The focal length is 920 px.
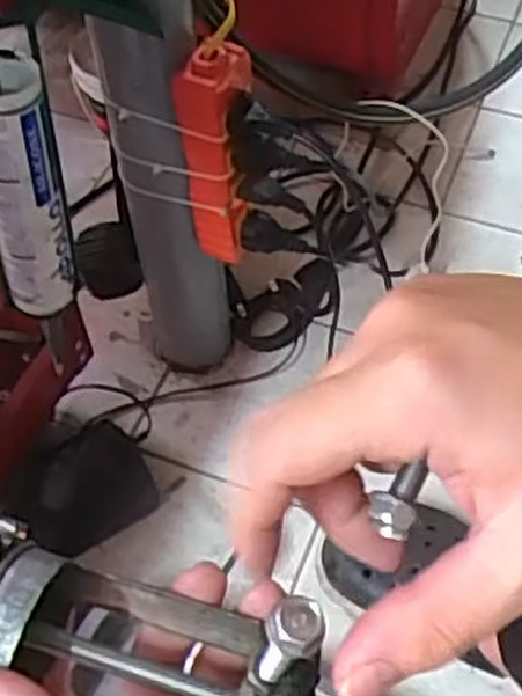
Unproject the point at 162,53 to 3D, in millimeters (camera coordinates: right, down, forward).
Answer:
(-68, -203, 628)

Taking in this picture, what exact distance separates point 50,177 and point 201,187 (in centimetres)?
13.6

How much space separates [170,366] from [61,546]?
0.706ft

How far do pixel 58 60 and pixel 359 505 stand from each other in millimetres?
1155

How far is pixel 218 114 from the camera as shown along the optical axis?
667 millimetres

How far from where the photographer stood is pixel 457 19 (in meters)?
1.306

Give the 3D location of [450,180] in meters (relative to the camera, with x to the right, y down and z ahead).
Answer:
(0.233, -0.205, 1.100)

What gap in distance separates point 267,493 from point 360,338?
0.043 metres

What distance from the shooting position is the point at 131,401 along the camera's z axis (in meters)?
0.932

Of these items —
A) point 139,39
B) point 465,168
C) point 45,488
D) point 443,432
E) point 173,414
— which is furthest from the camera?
point 465,168

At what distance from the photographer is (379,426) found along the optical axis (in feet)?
0.672

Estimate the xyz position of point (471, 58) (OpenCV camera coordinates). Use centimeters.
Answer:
(29.6, -40.7, 124.7)

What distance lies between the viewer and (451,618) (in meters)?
0.213

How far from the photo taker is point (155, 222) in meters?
0.853

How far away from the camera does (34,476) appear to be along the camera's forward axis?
818 millimetres

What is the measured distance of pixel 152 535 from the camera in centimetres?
86.5

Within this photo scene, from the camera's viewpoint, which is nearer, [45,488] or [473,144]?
[45,488]

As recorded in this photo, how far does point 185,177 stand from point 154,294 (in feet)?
0.685

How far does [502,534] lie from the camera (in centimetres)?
21.2

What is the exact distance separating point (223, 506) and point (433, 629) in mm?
673

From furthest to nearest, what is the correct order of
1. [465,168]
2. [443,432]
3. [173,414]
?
[465,168] → [173,414] → [443,432]

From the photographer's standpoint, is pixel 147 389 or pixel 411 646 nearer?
pixel 411 646
